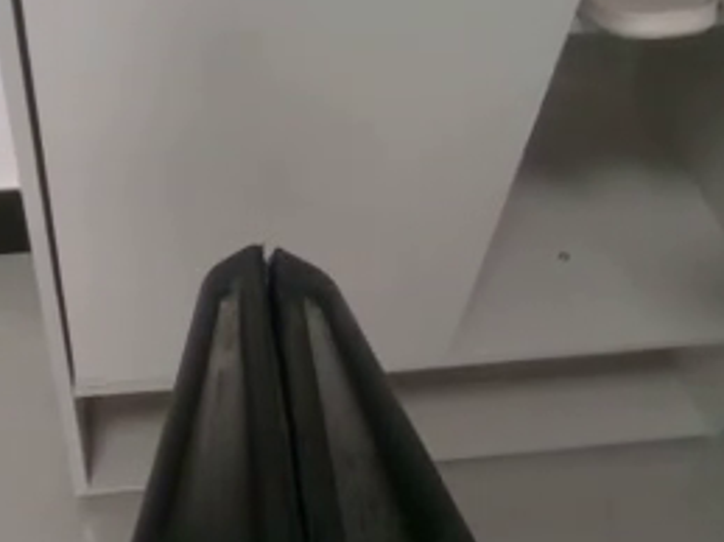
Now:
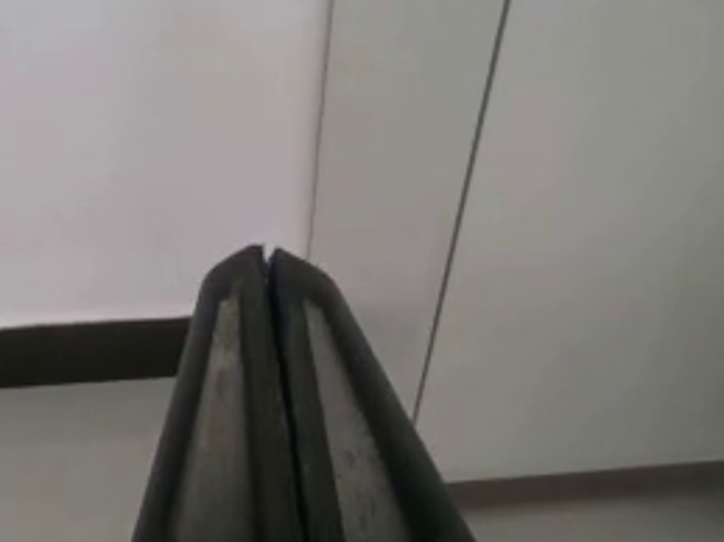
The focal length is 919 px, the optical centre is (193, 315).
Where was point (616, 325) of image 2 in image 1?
[261, 218]
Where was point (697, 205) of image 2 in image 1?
[311, 80]
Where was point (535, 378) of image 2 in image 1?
[183, 276]
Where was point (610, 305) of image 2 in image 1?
[246, 196]
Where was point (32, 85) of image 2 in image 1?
out of view
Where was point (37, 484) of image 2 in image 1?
out of view
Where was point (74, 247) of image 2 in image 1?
out of view
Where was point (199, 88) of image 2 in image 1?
out of view
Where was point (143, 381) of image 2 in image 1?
out of view
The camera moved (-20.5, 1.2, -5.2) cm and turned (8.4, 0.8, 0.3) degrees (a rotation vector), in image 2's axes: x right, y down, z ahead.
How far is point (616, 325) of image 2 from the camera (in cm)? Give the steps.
Same point in image 1: (261, 218)
Lens distortion: small
Corrected for the turn = (261, 218) rotated by (-8.4, -0.8, -0.3) degrees = (248, 353)
Shift in x = 248 − 616 = -368 px
Pixels from centre = 248 − 193 = 55 px
Depth = (focal length × move right − pixels from centre × move ahead) ÷ shift = (919 × (-20.5) − 55 × (-5.2)) ÷ (-368) = (-18839.5 − (-286)) ÷ (-368) = -18553.5 ÷ (-368) = 50.4 cm
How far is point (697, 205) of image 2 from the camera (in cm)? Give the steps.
Same point in image 1: (311, 80)
Lens distortion: small
Corrected for the turn = (311, 80) rotated by (-8.4, -0.8, -0.3) degrees = (294, 219)
Shift in x = 294 − 697 = -403 px
Pixels from centre = 294 − 193 = 101 px
Depth = (focal length × move right − pixels from centre × move ahead) ÷ shift = (919 × (-20.5) − 101 × (-5.2)) ÷ (-403) = (-18839.5 − (-525.2)) ÷ (-403) = -18314.3 ÷ (-403) = 45.4 cm
